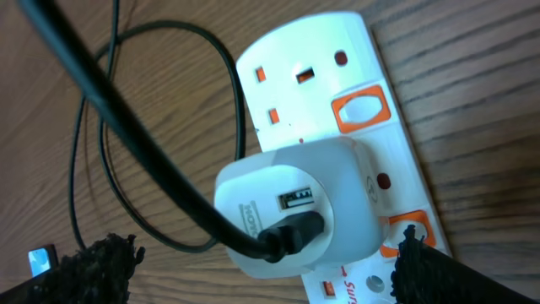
By how much does the camera's distance to the spot at column 164, row 24 exceed its distance to the spot at column 358, row 287?
86 mm
By how much does the camera's distance to the spot at column 261, row 18 exceed its distance to the spot at column 380, row 77?
48 mm
By how much does the camera's distance to the spot at column 225, row 252 exceed its distance to the spot at column 522, row 235?
87 mm
Distance of the spot at column 387, row 128 from camera < 60 mm?
No
Distance, the spot at column 261, row 18 to the spot at column 164, row 24?
87 mm
